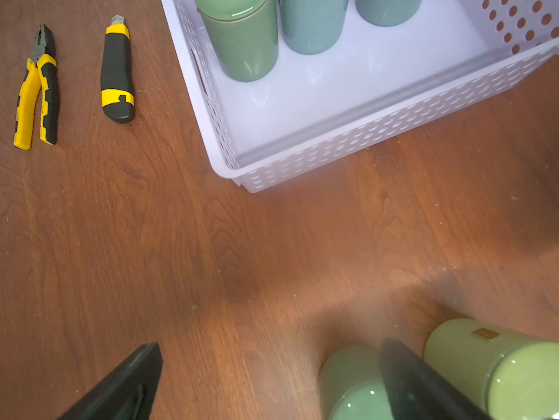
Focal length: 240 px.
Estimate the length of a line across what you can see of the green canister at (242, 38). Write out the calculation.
Actual size: about 7.5 cm
Endpoints: (209, 38), (278, 38)
Size in the image = 278 - 209 = 69 px
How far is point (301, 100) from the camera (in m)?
0.29
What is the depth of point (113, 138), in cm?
31.2
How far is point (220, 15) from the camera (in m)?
0.23
